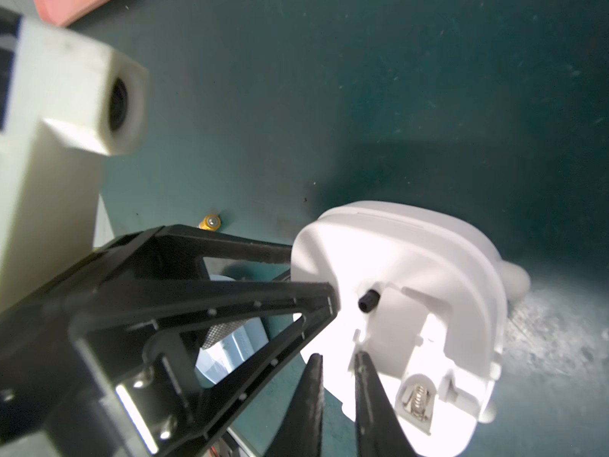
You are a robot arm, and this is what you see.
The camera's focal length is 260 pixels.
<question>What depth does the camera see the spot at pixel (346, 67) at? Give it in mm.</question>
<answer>126 mm</answer>
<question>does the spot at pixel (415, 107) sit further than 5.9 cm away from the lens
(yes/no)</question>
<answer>Yes</answer>
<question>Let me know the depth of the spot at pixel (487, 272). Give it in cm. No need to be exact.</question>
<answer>8 cm</answer>
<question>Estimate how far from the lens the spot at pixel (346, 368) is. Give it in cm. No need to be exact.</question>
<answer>11 cm</answer>
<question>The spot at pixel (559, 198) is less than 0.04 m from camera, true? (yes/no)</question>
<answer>No</answer>
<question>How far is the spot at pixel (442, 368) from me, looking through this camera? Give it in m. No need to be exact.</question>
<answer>0.08 m</answer>
